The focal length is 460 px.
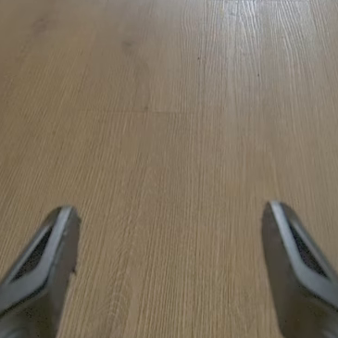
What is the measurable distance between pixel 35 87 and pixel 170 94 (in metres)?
0.198

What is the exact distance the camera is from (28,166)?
0.561 metres

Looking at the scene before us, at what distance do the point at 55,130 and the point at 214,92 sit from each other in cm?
22.0

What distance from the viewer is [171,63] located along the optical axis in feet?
2.193

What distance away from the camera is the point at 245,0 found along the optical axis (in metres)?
0.765

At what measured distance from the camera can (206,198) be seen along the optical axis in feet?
1.684

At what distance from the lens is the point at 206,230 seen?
0.488 metres

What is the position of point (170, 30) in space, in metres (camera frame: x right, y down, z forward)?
(0.004, -0.222, 0.722)

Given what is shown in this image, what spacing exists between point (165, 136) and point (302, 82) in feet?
0.686

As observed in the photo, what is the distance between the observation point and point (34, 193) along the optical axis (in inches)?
21.01

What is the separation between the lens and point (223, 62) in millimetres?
664

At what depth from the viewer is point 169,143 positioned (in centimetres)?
56.8

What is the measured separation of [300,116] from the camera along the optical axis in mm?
585

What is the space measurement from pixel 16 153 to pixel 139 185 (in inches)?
6.64

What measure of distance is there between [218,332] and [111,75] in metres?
0.393

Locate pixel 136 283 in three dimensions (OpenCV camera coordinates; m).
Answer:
(-0.031, 0.111, 0.454)

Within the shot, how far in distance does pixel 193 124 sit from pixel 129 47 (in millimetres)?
199

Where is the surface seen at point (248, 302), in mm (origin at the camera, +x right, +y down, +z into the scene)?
(75, 124, 435)
